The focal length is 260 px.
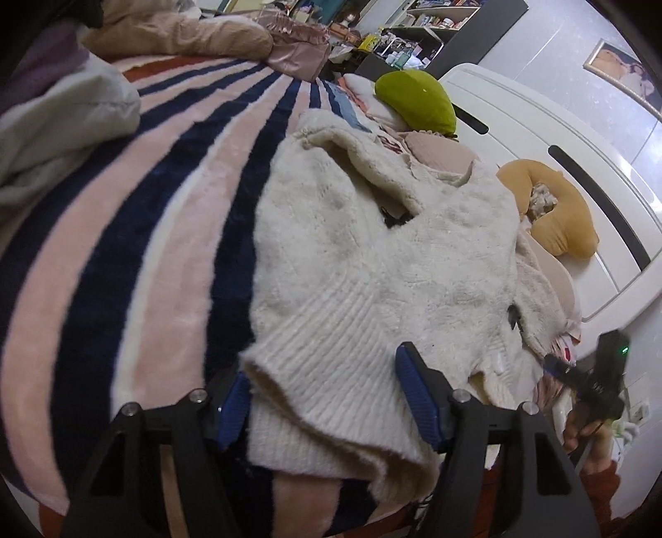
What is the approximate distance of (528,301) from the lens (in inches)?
10.63

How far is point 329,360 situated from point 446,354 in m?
0.08

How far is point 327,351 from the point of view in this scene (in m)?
0.11

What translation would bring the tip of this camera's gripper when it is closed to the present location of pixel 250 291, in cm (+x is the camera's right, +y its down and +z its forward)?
(-4.3, -2.8, 0.3)

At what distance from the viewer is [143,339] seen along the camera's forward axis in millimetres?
88

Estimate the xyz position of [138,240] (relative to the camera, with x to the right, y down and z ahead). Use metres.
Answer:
(-0.108, -0.022, 0.111)

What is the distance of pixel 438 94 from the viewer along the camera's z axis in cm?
66.1

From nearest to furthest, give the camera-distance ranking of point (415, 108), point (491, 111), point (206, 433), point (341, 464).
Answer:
point (206, 433)
point (341, 464)
point (415, 108)
point (491, 111)

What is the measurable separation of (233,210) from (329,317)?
0.10 metres

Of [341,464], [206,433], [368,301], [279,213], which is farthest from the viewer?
[279,213]

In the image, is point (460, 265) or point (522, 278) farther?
point (522, 278)

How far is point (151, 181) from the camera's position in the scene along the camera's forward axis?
0.14 m

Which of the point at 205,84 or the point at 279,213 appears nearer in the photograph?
the point at 279,213

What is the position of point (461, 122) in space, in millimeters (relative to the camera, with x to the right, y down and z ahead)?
(621, -750, 923)

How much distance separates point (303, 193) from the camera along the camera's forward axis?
180 millimetres

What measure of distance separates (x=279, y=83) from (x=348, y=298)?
69.1 cm

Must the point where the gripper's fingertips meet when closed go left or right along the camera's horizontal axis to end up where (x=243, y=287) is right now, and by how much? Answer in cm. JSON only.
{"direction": "left", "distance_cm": 4.8}

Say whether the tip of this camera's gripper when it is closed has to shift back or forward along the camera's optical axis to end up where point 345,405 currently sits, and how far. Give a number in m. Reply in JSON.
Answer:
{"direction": "back", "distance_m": 0.030}

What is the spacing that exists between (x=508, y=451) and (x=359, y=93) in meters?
1.18

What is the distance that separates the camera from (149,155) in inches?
5.83

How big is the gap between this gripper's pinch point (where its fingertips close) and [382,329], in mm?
30

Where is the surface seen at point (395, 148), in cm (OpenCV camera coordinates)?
(16.7, -34.3, 58.4)

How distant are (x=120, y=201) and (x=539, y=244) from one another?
0.81 m

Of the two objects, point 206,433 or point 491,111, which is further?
point 491,111

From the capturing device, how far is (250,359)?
92 millimetres

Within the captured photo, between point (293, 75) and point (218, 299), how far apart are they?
938 mm

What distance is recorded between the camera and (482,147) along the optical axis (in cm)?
81.9
